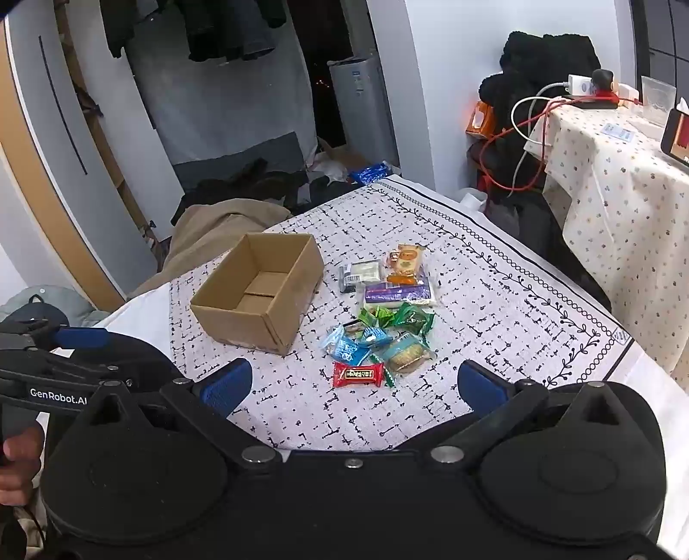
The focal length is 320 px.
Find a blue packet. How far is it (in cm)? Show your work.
Pixel: (338, 345)
Edge pixels: (329, 334), (361, 363)
Apparent span = √((361 - 329)² + (363 - 334)²) = 43 px
True span ≈ 6.3 cm
Distance = focal length × true span / apparent span = 320 × 6.3 / 43 = 46.9 cm
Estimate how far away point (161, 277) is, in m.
0.849
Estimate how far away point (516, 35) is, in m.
0.780
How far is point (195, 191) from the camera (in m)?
1.730
